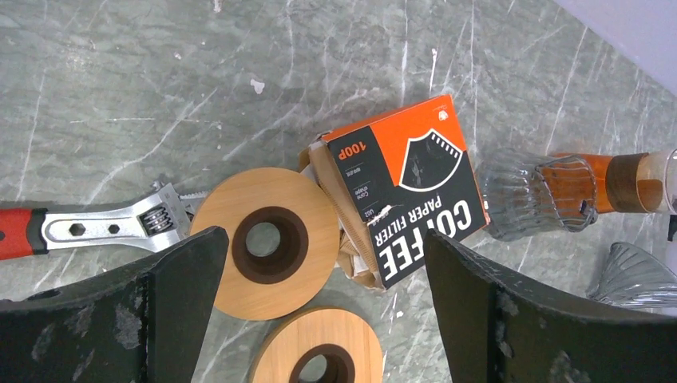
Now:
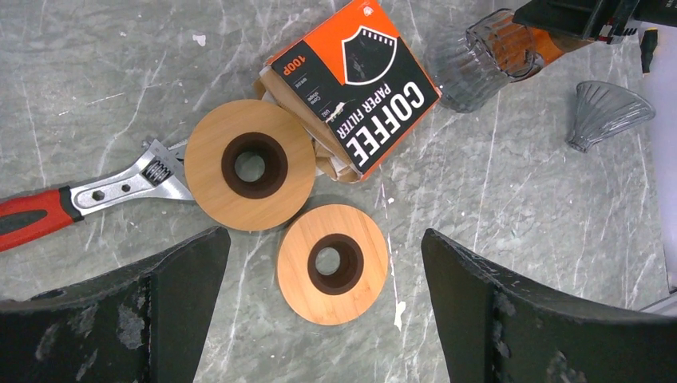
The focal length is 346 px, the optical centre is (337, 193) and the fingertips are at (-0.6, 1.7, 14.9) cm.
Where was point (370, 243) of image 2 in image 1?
[367, 365]
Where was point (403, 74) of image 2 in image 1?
[458, 191]
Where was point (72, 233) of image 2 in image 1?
[26, 264]
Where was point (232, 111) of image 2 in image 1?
[268, 178]
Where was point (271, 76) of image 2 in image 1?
[322, 153]
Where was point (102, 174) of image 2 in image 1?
[92, 203]
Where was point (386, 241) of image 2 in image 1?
[382, 361]
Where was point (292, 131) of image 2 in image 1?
[324, 216]
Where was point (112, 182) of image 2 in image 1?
[100, 218]
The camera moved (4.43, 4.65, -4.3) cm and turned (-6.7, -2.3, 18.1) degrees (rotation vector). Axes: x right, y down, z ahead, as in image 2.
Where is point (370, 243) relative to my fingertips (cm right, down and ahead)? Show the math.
Match in image 1: (367, 365)
Lens distortion: small
With the camera's turn undone = (367, 365) rotated by (6.7, 2.3, -18.1) degrees = (423, 300)
Shift in y = 300 - 243 = 57 px
Pixels from centre = 300 - 193 = 107 px
Depth = (focal length * move down - pixels from centre * move ahead) / shift = (346 * 4.65 - 107 * (-4.3)) / 57 = (1608.9 - (-460.1)) / 57 = 2069 / 57 = 36.3 cm
Right of the camera = (x - centre x) * depth / focal length = (370 - 337) * 36.3 / 346 = 3.5 cm
Down from the camera = (y - centre y) * depth / focal length = (243 - 193) * 36.3 / 346 = 5.2 cm
Offset = (right, down, depth) - fingertips = (3.5, 5.2, 36.3) - (-0.6, 1.7, 14.9) = (4.1, 3.5, 21.4) cm
Between the fingers? no
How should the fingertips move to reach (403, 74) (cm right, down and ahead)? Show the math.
Match in image 1: (458, 191)
Lens distortion: small
With the camera's turn undone = (458, 191) rotated by (6.7, 2.3, -18.1) degrees = (462, 110)
Shift in x = 462 - 403 = 59 px
Pixels from centre = 462 - 337 = 125 px
Depth = (focal length * move right - pixels from centre * move ahead) / shift = (346 * 4.43 - 125 * (-4.3)) / 59 = (1532.78 - (-537.5)) / 59 = 2070.28 / 59 = 35.1 cm
Right of the camera = (x - centre x) * depth / focal length = (403 - 337) * 35.1 / 346 = 6.7 cm
Down from the camera = (y - centre y) * depth / focal length = (74 - 193) * 35.1 / 346 = -12.1 cm
Offset = (right, down, depth) - fingertips = (6.7, -12.1, 35.1) - (-0.6, 1.7, 14.9) = (7.3, -13.8, 20.2) cm
Between the fingers? no
